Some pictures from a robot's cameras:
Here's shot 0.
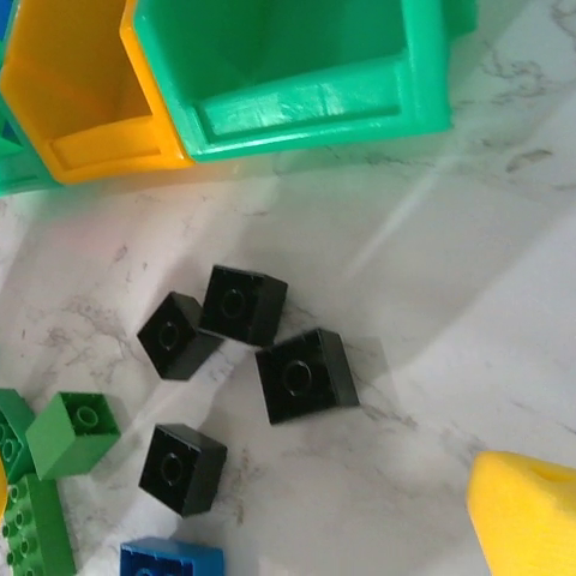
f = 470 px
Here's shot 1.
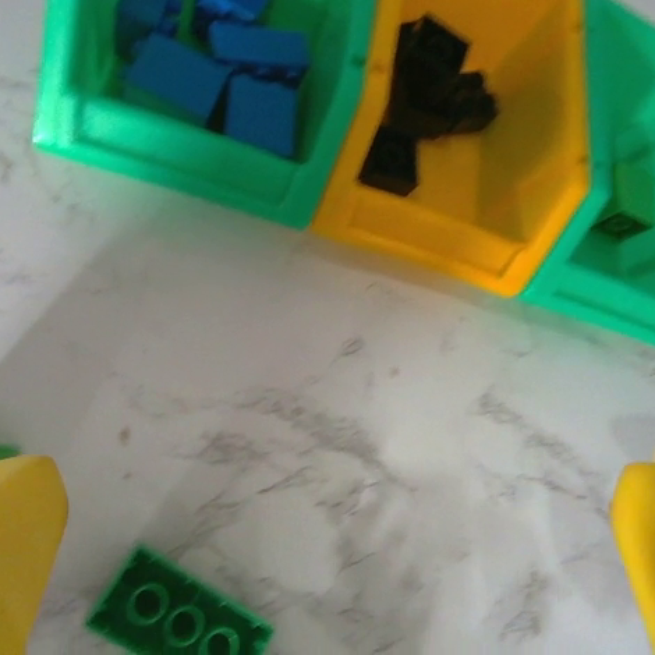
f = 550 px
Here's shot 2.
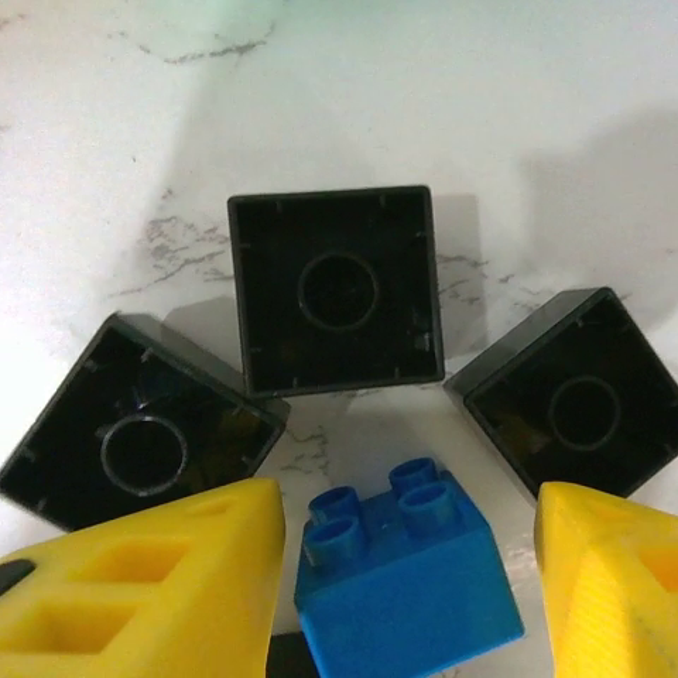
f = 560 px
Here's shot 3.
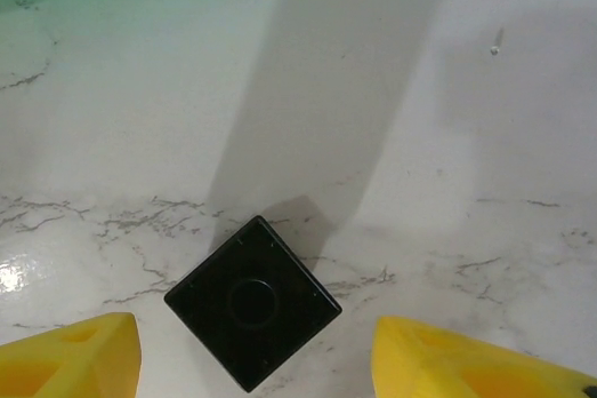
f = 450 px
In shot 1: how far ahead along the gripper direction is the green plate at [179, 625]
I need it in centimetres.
5.0 centimeters

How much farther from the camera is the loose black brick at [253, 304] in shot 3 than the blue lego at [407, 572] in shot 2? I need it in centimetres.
2.9 centimeters

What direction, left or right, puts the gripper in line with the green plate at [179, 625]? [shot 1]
left

